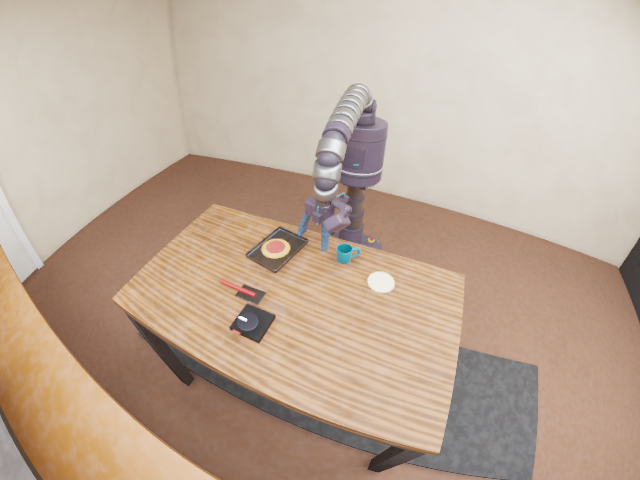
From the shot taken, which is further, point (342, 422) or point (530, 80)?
point (530, 80)

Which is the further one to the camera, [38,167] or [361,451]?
[38,167]

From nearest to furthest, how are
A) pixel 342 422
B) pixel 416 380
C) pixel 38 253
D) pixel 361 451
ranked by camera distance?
pixel 342 422, pixel 416 380, pixel 361 451, pixel 38 253

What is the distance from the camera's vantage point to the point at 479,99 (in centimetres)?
208.1

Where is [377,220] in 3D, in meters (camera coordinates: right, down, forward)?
(0.536, -0.182, 2.672)

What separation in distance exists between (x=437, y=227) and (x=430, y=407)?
85.98 inches

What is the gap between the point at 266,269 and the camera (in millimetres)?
1074

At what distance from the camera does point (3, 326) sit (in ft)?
2.02

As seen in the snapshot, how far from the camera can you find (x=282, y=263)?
109.5 centimetres

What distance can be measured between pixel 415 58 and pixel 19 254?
13.731ft

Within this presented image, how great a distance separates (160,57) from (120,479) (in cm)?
399.6

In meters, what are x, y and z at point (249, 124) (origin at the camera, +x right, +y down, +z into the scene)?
(-0.837, -1.372, 3.200)

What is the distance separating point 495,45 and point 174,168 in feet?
12.88

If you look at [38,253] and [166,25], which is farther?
[166,25]

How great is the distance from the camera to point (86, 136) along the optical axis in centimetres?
225.7

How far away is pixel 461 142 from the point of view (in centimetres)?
239.4

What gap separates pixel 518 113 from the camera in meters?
1.98

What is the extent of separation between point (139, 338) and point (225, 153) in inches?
106.13

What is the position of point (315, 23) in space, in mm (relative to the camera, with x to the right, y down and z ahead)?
(-42, -2034, 2206)

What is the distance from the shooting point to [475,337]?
5.577 ft

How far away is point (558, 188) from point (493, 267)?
1.13 metres

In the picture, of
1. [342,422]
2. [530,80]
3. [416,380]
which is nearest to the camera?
[342,422]

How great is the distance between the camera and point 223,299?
95.8cm
